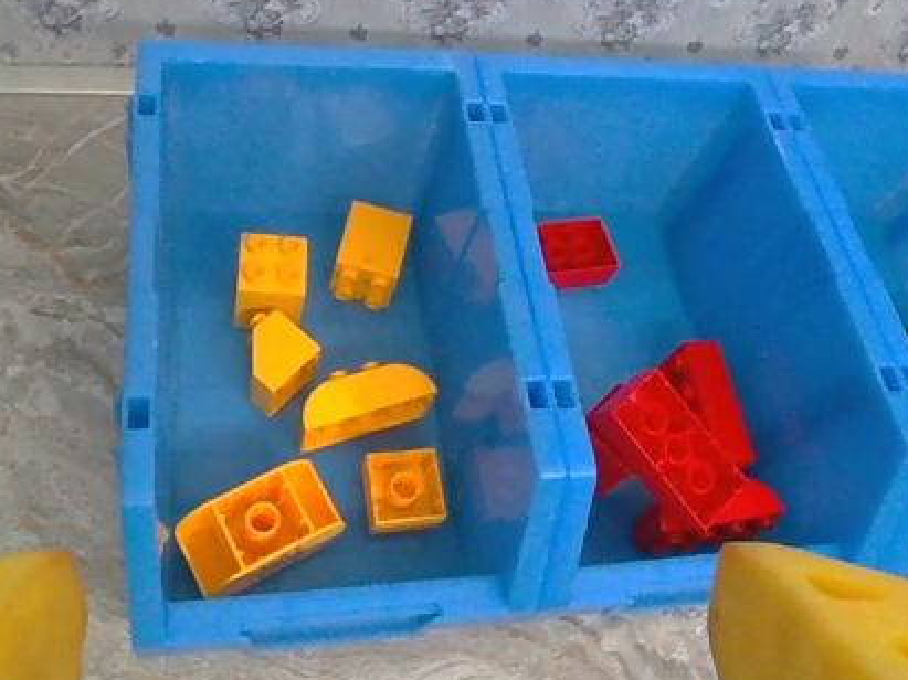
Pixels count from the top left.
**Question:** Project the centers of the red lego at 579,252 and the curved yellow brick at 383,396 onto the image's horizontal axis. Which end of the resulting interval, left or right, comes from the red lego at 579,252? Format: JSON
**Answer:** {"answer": "right"}

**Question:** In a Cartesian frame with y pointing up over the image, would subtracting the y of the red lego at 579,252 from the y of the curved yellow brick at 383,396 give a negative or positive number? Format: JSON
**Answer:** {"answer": "negative"}

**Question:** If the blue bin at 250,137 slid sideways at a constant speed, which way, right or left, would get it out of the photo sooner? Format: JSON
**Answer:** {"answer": "left"}

